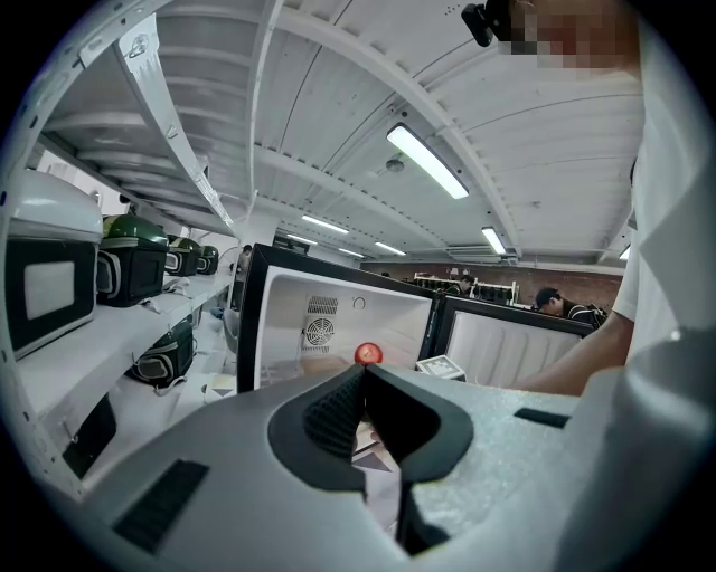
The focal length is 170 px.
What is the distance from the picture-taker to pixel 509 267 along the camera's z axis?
3462 millimetres

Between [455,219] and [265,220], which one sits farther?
[265,220]

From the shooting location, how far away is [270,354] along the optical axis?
1.260 feet

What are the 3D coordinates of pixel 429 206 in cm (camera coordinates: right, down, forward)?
(124.6, -141.4, 280.9)

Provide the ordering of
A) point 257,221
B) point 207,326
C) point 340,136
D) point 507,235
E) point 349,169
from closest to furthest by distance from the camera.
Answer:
point 207,326 → point 340,136 → point 349,169 → point 507,235 → point 257,221

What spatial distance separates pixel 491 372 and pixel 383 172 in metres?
2.651

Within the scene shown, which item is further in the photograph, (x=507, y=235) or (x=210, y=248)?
(x=507, y=235)

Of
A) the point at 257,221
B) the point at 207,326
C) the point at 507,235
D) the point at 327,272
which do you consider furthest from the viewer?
the point at 257,221

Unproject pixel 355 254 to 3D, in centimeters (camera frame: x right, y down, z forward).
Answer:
(-14.7, -78.5, 447.4)

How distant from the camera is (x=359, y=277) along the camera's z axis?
271 mm

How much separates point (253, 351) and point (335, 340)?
13.09 inches

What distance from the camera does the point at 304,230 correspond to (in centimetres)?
420.2

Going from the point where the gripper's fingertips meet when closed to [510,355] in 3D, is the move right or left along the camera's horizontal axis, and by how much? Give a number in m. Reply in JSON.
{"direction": "right", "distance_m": 0.337}

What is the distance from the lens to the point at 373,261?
16.025 feet

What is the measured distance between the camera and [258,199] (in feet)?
11.568

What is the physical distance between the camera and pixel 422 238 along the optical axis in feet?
13.288

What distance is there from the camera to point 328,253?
4.360 m

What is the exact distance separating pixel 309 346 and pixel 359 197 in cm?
301.5

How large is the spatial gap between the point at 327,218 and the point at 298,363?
4.393 meters

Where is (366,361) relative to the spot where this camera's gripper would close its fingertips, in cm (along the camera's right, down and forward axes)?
(0.7, 15.5, 31.6)

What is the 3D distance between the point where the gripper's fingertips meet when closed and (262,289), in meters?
0.153

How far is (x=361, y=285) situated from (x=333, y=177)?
293.2 centimetres

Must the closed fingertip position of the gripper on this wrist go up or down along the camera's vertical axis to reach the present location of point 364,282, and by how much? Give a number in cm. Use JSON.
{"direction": "up", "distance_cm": 5.6}

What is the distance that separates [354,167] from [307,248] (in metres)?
2.513

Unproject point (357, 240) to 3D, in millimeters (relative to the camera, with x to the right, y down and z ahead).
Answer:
(-85, -1111, 4310)

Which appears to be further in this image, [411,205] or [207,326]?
[411,205]

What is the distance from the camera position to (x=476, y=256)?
378.9cm
